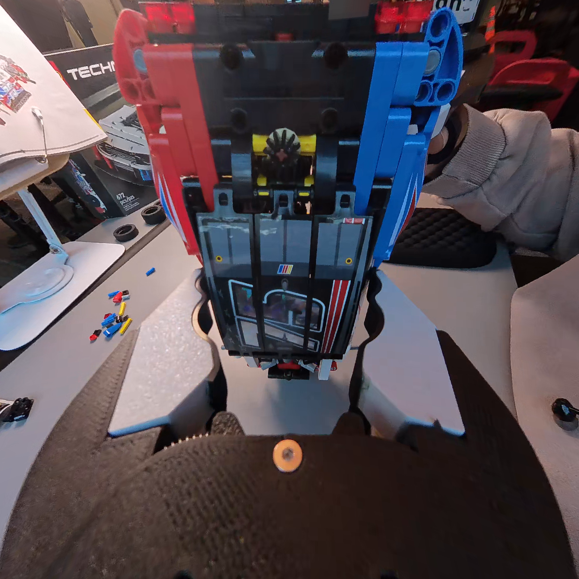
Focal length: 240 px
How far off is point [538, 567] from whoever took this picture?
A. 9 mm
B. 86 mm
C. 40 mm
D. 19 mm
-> C.
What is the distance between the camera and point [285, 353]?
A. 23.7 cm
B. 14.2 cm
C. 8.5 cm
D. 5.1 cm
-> B.
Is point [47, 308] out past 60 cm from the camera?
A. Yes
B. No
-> B.
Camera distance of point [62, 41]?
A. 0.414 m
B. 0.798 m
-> A.
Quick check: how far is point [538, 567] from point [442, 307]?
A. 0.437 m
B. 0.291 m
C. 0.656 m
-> B.
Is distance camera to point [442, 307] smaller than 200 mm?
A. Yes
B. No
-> B.
